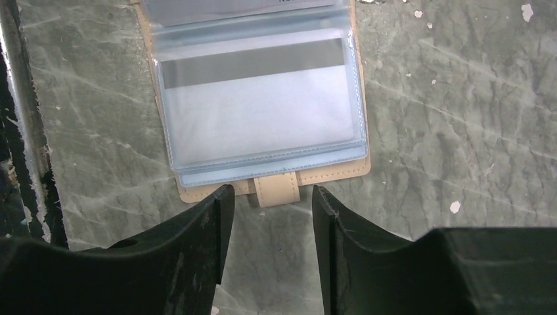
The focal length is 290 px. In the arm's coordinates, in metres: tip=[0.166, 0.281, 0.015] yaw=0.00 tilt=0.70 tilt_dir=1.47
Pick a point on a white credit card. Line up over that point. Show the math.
White credit card: at (182, 16)
Going straight down, the gripper lands at: (272, 191)
Offset right in the picture ≈ -0.043 m
Offset up in the picture ≈ 0.087 m
Picture right, in the arm's axes = (cos(yaw), sin(yaw)) = (cos(0.00), sin(0.00)) = (1.000, 0.000)
Picture up, in the arm's axes = (-sin(yaw), cos(yaw)) = (0.000, 1.000)
Move = offset right × picture right + offset up × picture up = -0.043 × (1.000, 0.000) + 0.087 × (0.000, 1.000) = (-0.043, 0.087) m
Goal = tip + move = (0.166, 0.281) + (-0.043, 0.087) = (0.123, 0.368) m
Length of the move = √((-0.043)² + 0.087²) = 0.097 m
Lined up before the move (within 0.02 m)? 0.097 ≥ 0.02, so no
